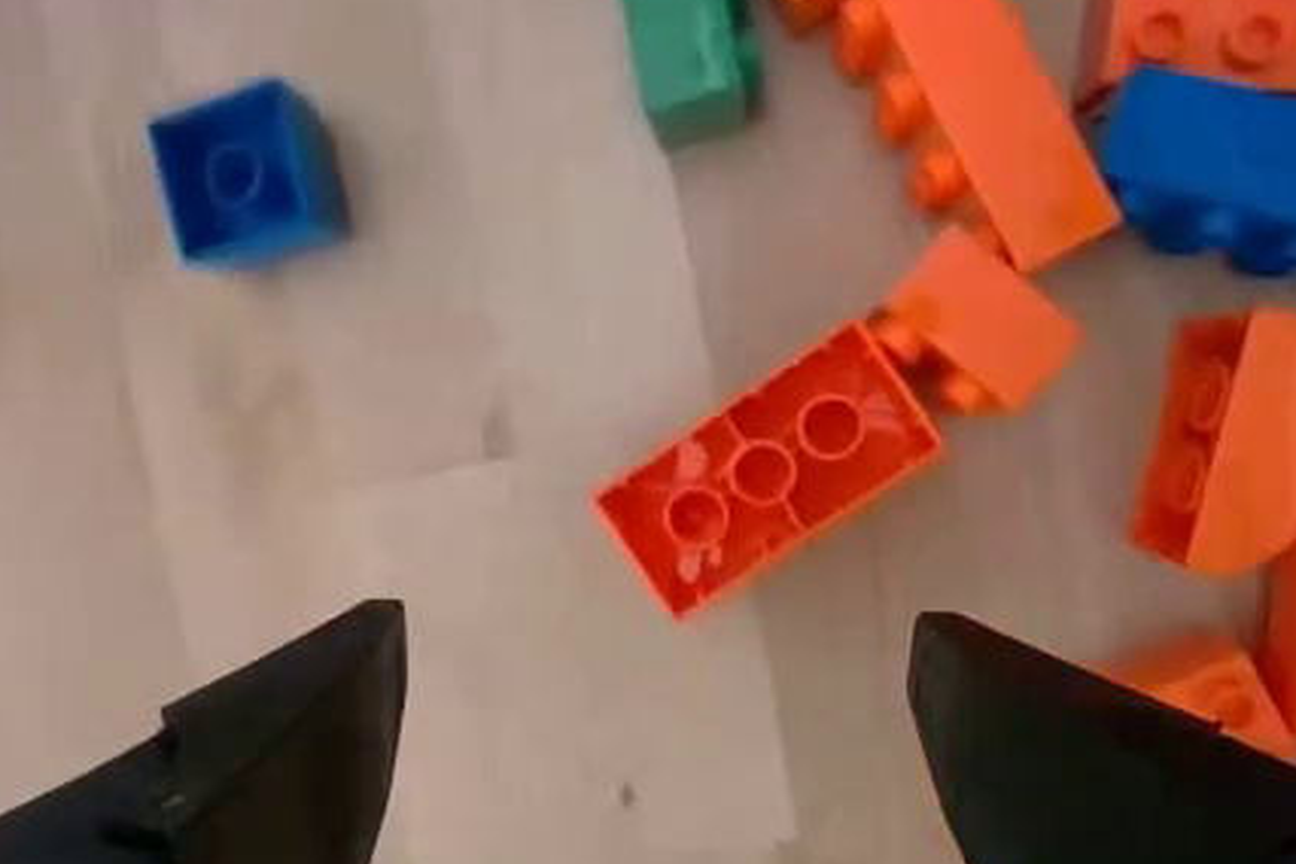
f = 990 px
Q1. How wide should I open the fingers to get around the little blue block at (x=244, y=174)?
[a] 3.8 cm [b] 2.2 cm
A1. a

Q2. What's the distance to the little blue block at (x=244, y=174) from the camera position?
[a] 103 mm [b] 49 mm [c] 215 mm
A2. c

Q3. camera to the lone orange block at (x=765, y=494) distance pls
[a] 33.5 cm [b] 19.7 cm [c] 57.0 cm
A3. b

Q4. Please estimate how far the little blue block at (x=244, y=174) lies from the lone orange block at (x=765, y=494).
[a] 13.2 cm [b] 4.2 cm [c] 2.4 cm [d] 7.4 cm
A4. a

